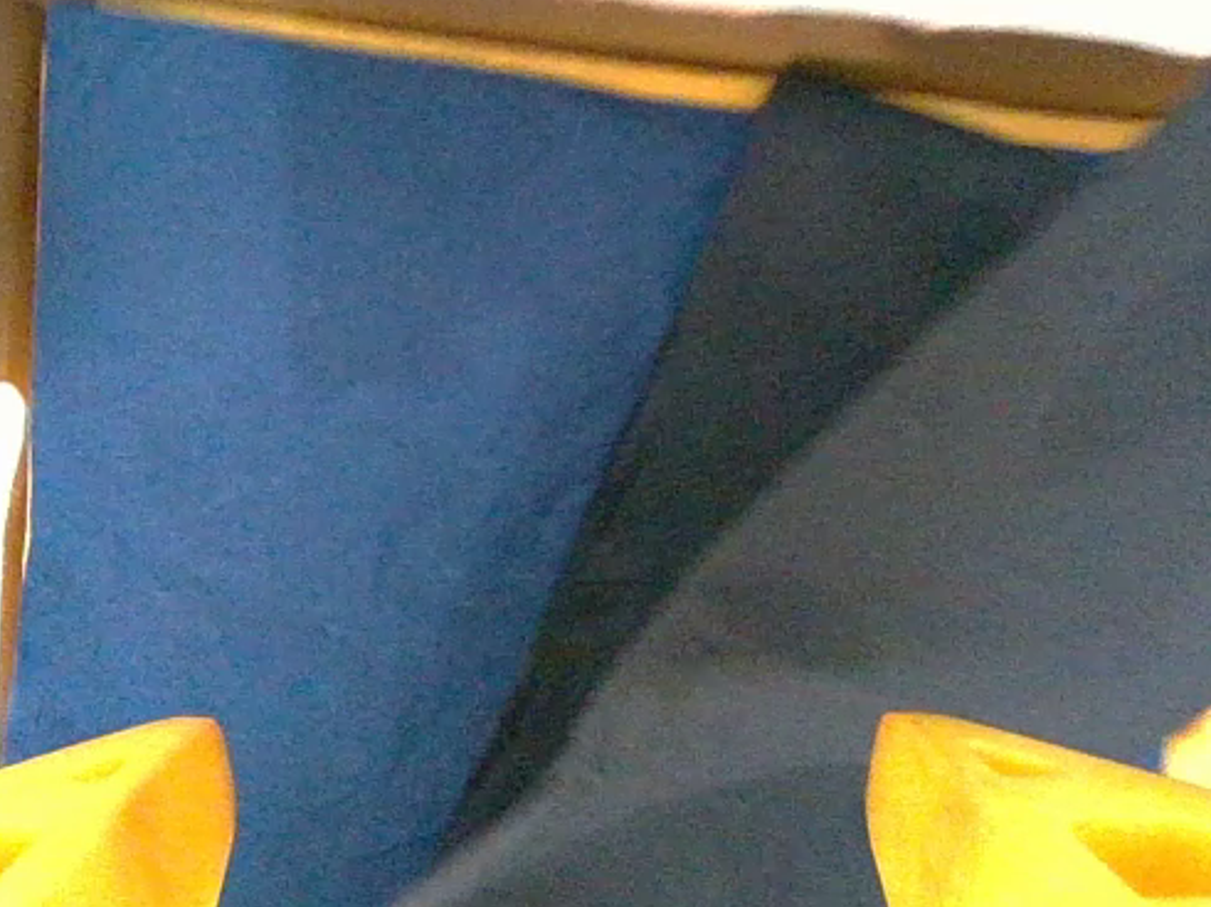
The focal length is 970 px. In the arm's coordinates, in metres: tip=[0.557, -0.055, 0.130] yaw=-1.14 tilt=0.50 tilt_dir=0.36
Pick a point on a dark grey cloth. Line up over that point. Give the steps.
Dark grey cloth: at (1066, 523)
Where the gripper would land: (530, 630)
Gap right in the picture ~ 0.086 m
Gap up in the picture ~ 0.018 m
Picture right, in the arm's axes = (cos(yaw), sin(yaw)) = (cos(-1.14), sin(-1.14)) = (0.418, -0.909)
Picture up, in the arm's axes = (-sin(yaw), cos(yaw)) = (0.909, 0.418)
Move = gap right * picture right + gap up * picture up = 0.086 * (0.418, -0.909) + 0.018 * (0.909, 0.418) = (0.052, -0.071) m
Target = tip + move = (0.557, -0.055) + (0.052, -0.071) = (0.609, -0.126) m
Length of the move = sqrt(0.052**2 + (-0.071)**2) = 0.088 m
Lined up before the move (within 0.02 m)? 0.088 >= 0.02, so no
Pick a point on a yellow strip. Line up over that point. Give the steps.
Yellow strip: at (622, 77)
Where the gripper would land: (530, 630)
Gap right in the picture ~ 0.015 m
Gap up in the picture ~ 0.091 m
Picture right, in the arm's axes = (cos(yaw), sin(yaw)) = (cos(-1.14), sin(-1.14)) = (0.418, -0.909)
Picture up, in the arm's axes = (-sin(yaw), cos(yaw)) = (0.909, 0.418)
Move = gap right * picture right + gap up * picture up = 0.015 * (0.418, -0.909) + 0.091 * (0.909, 0.418) = (0.089, 0.024) m
Target = tip + move = (0.557, -0.055) + (0.089, 0.024) = (0.646, -0.031) m
Length of the move = sqrt(0.089**2 + 0.024**2) = 0.092 m
Lined up before the move (within 0.02 m)? 0.092 >= 0.02, so no
